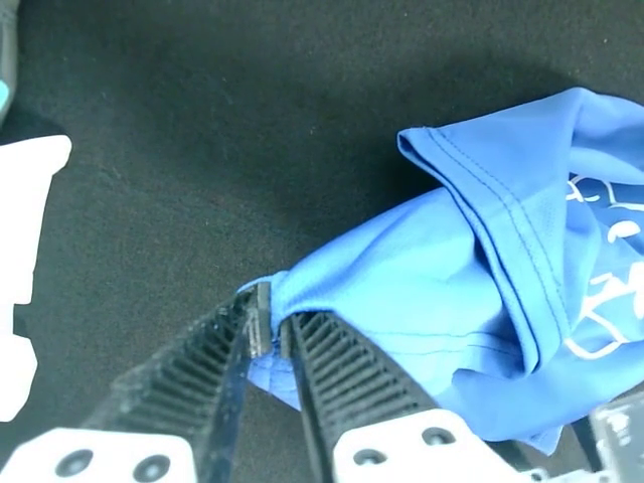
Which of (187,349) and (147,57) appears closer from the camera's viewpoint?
(187,349)

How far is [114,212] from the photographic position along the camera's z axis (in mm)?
258

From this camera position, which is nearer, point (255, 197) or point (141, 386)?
point (141, 386)

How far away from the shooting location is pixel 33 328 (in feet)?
0.888

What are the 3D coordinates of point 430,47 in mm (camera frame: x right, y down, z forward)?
(54, -96, 226)

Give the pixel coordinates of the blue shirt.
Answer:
(473, 292)

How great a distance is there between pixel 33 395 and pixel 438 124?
0.922 feet

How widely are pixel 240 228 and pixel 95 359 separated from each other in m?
0.118

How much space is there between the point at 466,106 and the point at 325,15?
0.085 metres

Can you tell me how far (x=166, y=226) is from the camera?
25.4cm

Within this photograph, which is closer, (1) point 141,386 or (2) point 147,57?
(1) point 141,386

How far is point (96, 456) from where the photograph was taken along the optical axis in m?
0.070

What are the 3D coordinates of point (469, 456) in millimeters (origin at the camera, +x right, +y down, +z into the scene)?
(23, 34, 72)

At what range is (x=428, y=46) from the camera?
0.743 ft

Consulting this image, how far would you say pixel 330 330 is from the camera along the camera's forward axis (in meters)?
0.110

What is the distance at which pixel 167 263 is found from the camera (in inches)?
10.06

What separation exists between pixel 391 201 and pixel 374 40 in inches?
3.21

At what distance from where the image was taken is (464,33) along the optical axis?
22.3cm
